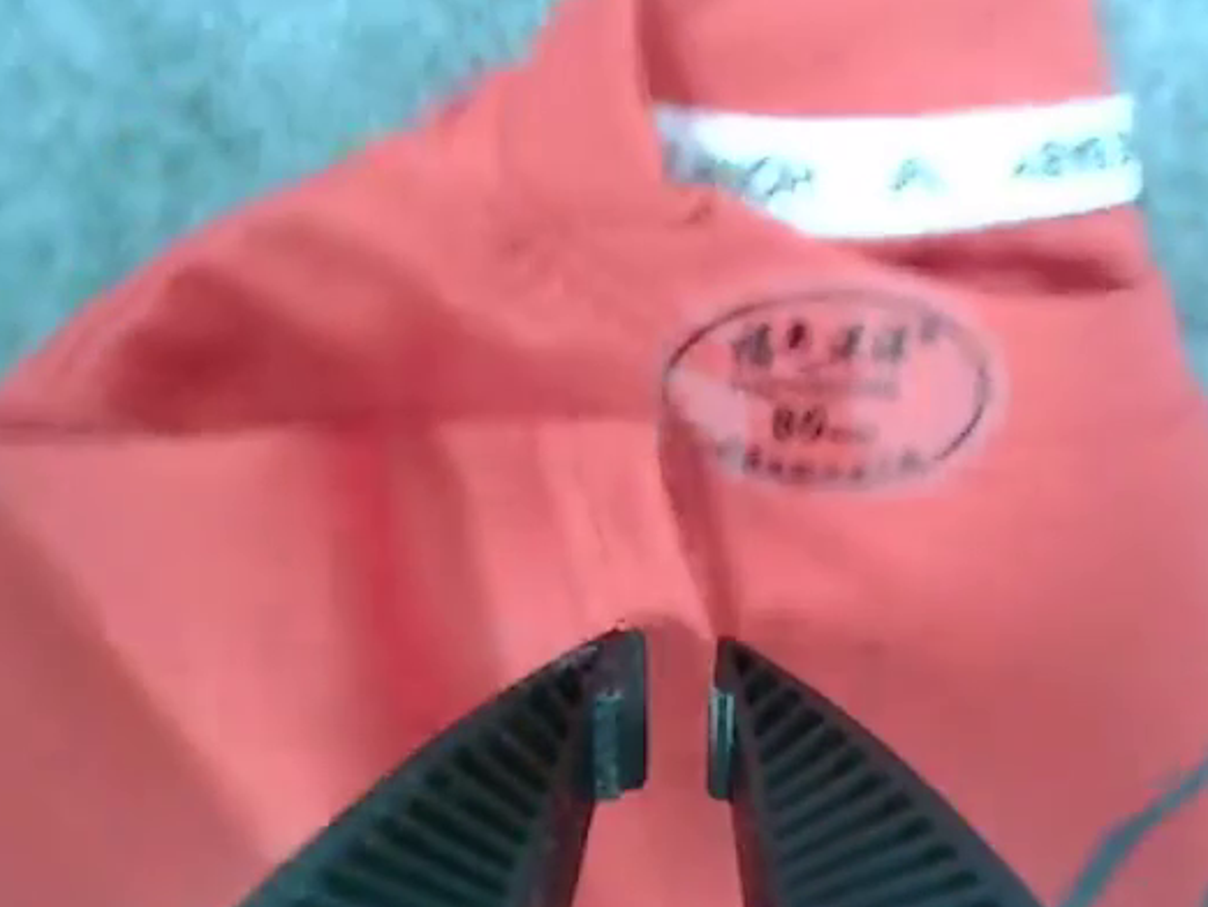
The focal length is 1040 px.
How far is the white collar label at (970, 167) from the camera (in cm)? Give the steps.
Actual span ≈ 5.9 cm
Endpoints: (671, 176), (1138, 162)
Span in pixels = √((1138 − 671)² + (176 − 162)²) = 467 px
Depth = focal length × actual span / span in pixels = 1040 × 5.9 / 467 = 13.1 cm
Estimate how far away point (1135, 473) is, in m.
0.135
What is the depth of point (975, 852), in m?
0.092
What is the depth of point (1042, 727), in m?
0.142
